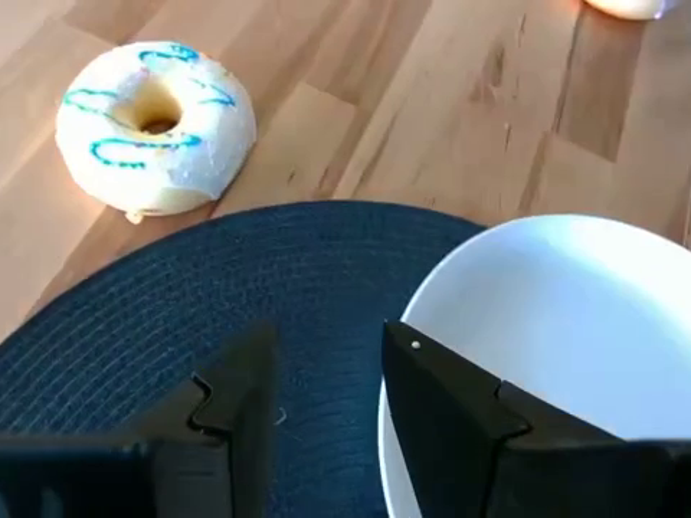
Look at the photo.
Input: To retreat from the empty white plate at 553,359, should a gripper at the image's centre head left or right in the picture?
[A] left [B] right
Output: A
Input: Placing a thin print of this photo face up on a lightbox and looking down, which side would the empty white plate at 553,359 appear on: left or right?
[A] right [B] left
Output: A
